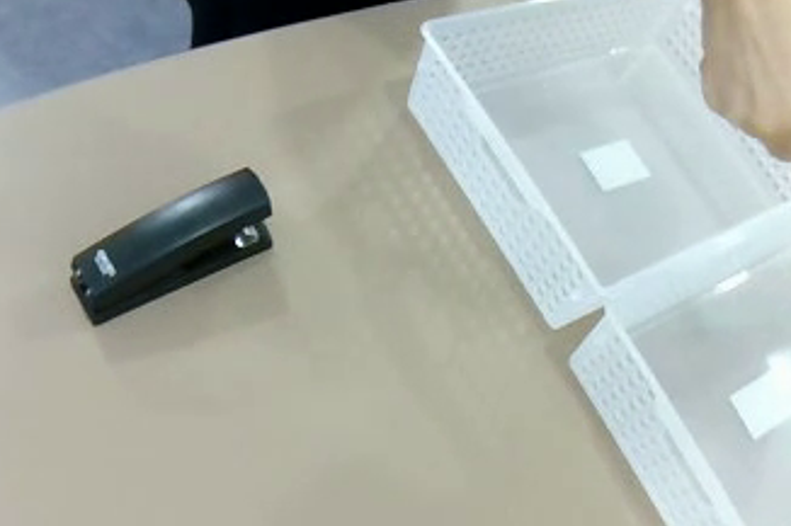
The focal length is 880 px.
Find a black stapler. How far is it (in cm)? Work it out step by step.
Pixel: (212, 229)
Endpoints: (73, 289), (268, 203)
Size in pixels = √((268 - 73)² + (289 - 203)²) = 213 px
Physical size ≈ 11.7 cm
Distance from the camera = focal length · physical size / size in pixels = 880 · 11.7 / 213 = 48.3 cm
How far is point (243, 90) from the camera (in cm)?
56.9
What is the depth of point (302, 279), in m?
0.526
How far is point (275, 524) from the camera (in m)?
0.465
